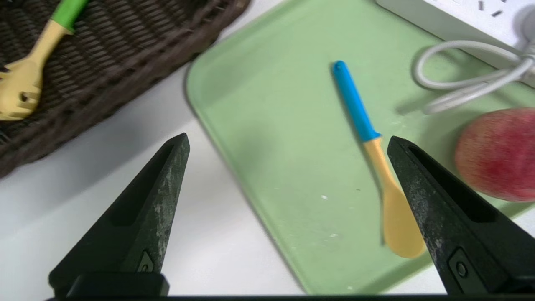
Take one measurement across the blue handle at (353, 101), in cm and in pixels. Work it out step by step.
Physical span ≈ 7.6 cm
Edges: (334, 63), (372, 139)
Span in the image = sqrt((372 - 334)^2 + (139 - 63)^2) = 85 px
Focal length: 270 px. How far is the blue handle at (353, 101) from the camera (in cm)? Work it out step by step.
Distance = focal length * physical span / span in the image = 270 * 7.6 / 85 = 24.1 cm
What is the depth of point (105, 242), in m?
0.068
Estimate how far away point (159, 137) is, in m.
0.262
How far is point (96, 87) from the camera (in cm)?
16.0
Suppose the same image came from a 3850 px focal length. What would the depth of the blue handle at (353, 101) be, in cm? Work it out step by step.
Distance = focal length * physical span / span in the image = 3850 * 7.6 / 85 = 344.2 cm
